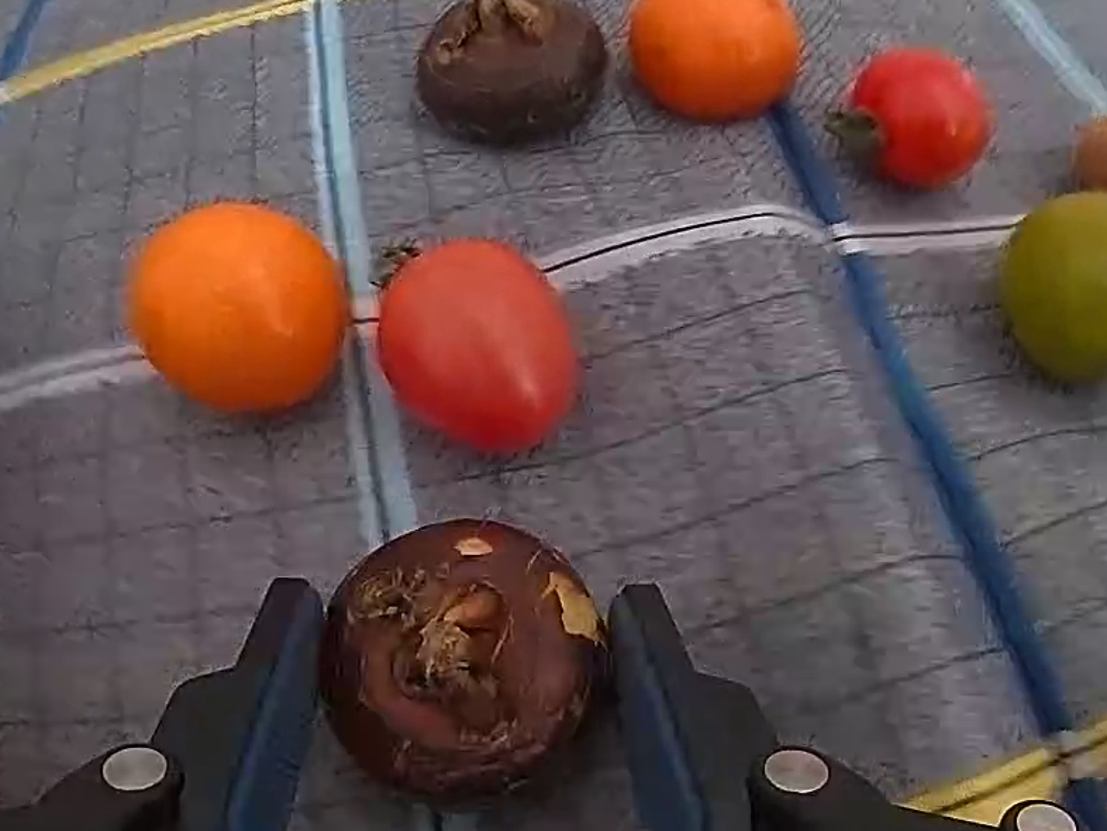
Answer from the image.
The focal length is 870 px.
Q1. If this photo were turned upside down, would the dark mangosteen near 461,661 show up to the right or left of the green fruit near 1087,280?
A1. right

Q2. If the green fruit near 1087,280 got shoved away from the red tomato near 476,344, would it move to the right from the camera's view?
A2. yes

